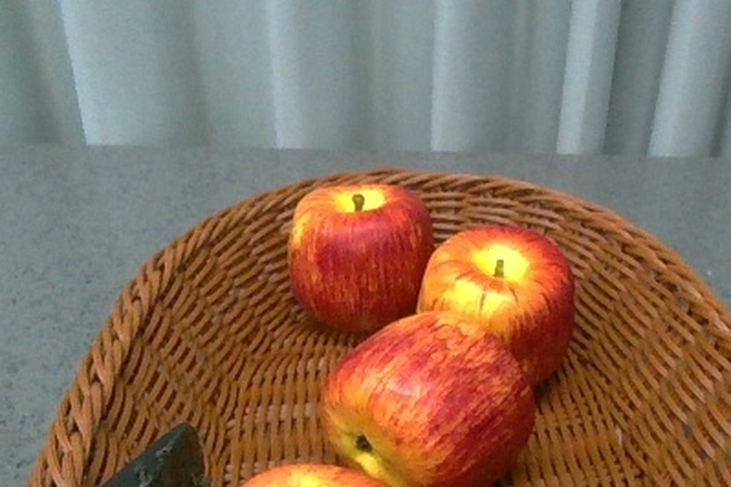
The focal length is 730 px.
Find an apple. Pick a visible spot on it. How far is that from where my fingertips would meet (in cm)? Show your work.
Where the fingertips would meet: pixel (494, 432), depth ≈ 10.2 cm
Apple: pixel (427, 405), depth ≈ 23.3 cm
Ahead = object depth - fingertip depth = 23.3 - 10.2 = 13.1 cm
Right of the fingertips ≈ -1.0 cm
Down from the fingertips ≈ 1.9 cm
Total distance = √(ahead² + right² + down²) = √(13.1² + (-1.0)² + 1.9²) = 13.3 cm
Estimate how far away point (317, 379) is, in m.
0.34
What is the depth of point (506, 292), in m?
0.29
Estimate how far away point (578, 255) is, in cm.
36.2
